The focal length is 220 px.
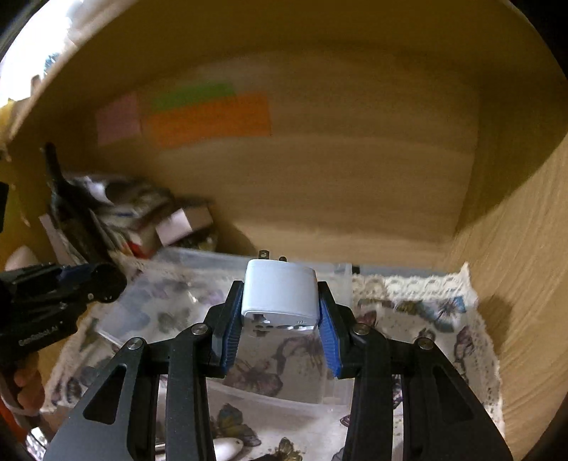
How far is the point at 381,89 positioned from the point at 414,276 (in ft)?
0.885

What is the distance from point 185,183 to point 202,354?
1.126 ft

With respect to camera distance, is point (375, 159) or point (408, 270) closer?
point (375, 159)

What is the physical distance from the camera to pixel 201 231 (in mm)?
347

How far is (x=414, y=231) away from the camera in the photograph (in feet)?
1.025

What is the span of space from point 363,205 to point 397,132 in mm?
123

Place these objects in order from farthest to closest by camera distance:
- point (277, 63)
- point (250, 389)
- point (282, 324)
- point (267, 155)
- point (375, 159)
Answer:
1. point (267, 155)
2. point (375, 159)
3. point (277, 63)
4. point (250, 389)
5. point (282, 324)

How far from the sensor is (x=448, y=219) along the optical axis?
0.284m

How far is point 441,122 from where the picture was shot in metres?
0.212

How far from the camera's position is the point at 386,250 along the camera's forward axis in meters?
0.344

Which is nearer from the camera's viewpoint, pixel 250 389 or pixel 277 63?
pixel 250 389

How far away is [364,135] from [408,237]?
18.3 centimetres

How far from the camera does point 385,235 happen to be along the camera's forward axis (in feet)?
1.083

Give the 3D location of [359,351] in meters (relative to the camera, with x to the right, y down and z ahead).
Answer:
(0.029, 0.042, 0.067)

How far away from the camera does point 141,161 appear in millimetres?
341

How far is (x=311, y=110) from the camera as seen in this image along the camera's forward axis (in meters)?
0.254

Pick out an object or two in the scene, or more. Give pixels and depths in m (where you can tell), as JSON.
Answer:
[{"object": "white plug adapter", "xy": [279, 297], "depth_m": 0.095}, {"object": "clear bin", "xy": [339, 284]}]

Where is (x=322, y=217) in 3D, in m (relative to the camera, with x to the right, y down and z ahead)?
(0.068, -0.028, 0.338)
